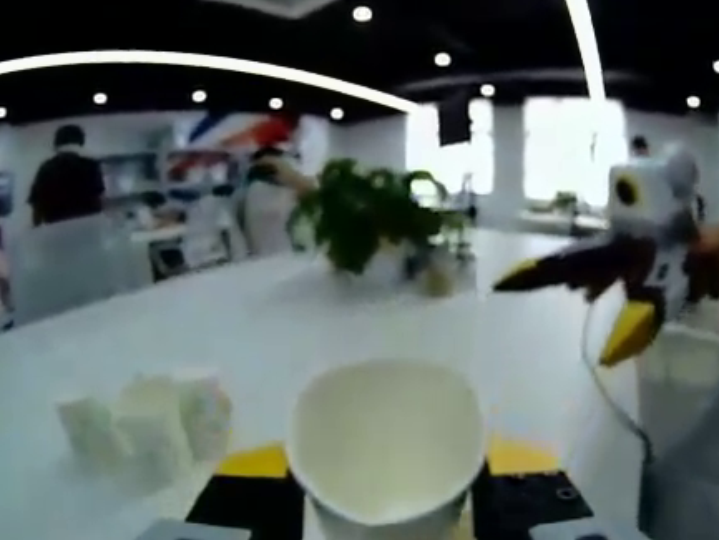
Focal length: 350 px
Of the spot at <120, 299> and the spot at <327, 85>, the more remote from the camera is the spot at <327, 85>.
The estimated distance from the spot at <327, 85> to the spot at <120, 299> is 4.540 m.
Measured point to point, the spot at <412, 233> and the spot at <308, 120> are 6.578 m apart.
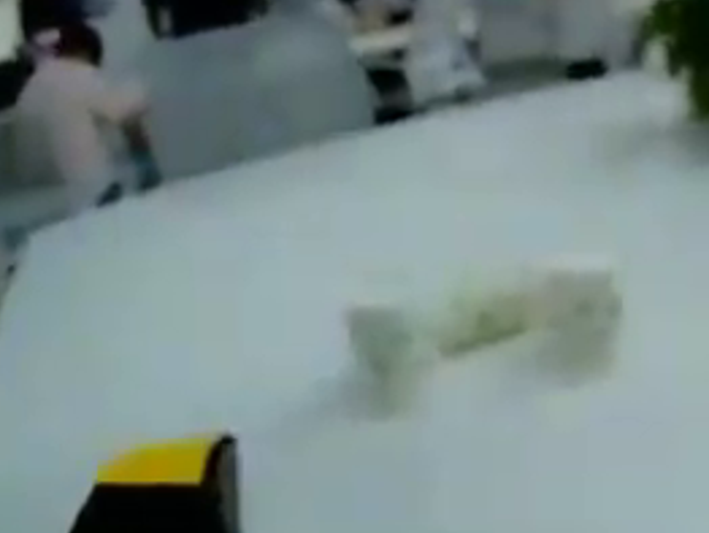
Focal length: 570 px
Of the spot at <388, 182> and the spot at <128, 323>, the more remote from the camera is the spot at <388, 182>.
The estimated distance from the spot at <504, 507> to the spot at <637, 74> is 1.351 m.
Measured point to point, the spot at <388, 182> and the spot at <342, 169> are 0.131 m apart.
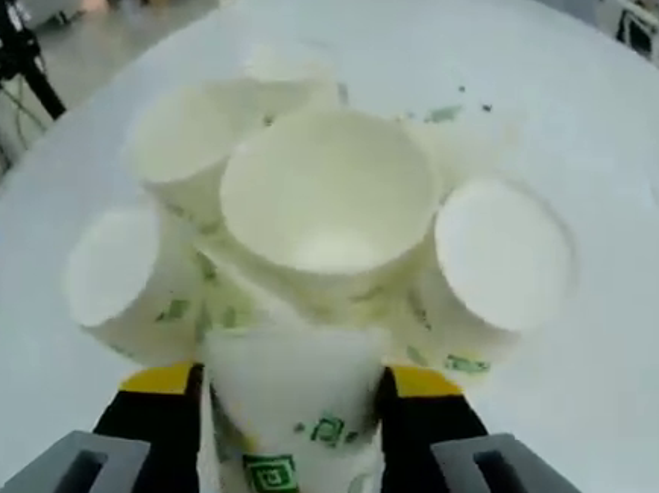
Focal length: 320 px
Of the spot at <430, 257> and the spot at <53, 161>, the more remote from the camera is the spot at <53, 161>.
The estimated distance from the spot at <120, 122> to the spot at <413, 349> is 0.355 m.
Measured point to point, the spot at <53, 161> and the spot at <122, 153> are 0.127 m apart.
